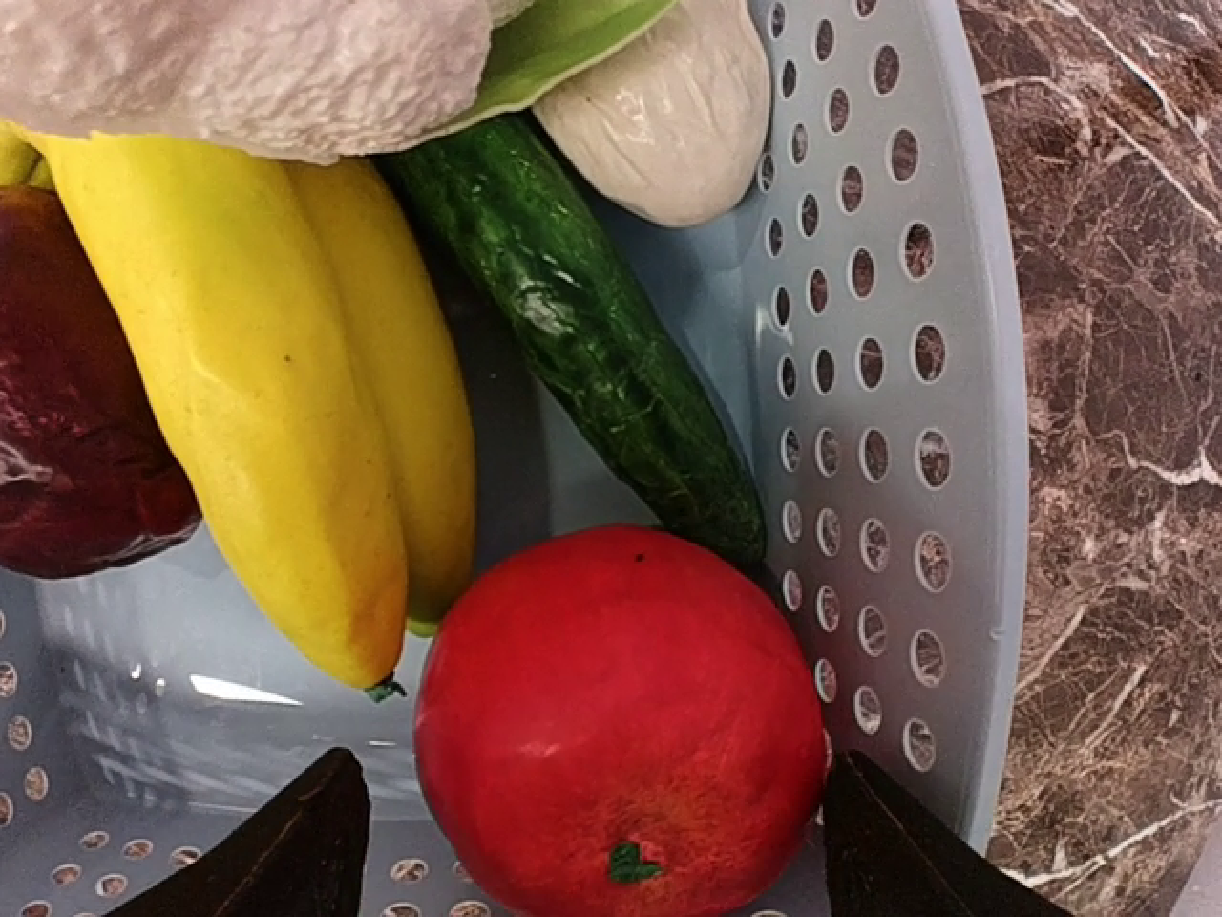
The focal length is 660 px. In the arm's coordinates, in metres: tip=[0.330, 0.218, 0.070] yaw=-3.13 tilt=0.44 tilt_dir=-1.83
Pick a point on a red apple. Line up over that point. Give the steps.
Red apple: at (621, 730)
Spot straight below the gripper: (595, 791)
Gap right in the picture ≈ 0.002 m
Gap up in the picture ≈ 0.015 m
Picture right, in the arm's axes = (cos(yaw), sin(yaw)) = (cos(-3.13), sin(-3.13)) = (-1.000, -0.012)
Picture up, in the arm's axes = (-sin(yaw), cos(yaw)) = (0.012, -1.000)
Move = gap right × picture right + gap up × picture up = 0.002 × (-1.000, -0.012) + 0.015 × (0.012, -1.000) = (-0.002, -0.015) m
New position = tip + move = (0.330, 0.218) + (-0.002, -0.015) = (0.328, 0.203) m
Length of the move = √((-0.002)² + (-0.015)²) = 0.015 m
Lined up before moving (within 0.02 m)? 0.015 < 0.02, so yes
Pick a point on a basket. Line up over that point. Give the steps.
Basket: at (842, 310)
Spot straight below the gripper: (595, 791)
Gap right in the picture ≈ 0.043 m
Gap up in the picture ≈ 0.078 m
Picture right, in the arm's axes = (cos(yaw), sin(yaw)) = (cos(-3.13), sin(-3.13)) = (-1.000, -0.012)
Picture up, in the arm's axes = (-sin(yaw), cos(yaw)) = (0.012, -1.000)
Move = gap right × picture right + gap up × picture up = 0.043 × (-1.000, -0.012) + 0.078 × (0.012, -1.000) = (-0.042, -0.079) m
New position = tip + move = (0.330, 0.218) + (-0.042, -0.079) = (0.288, 0.139) m
Length of the move = √((-0.042)² + (-0.079)²) = 0.089 m
Lined up before moving (within 0.02 m)? 0.089 ≥ 0.02, so no
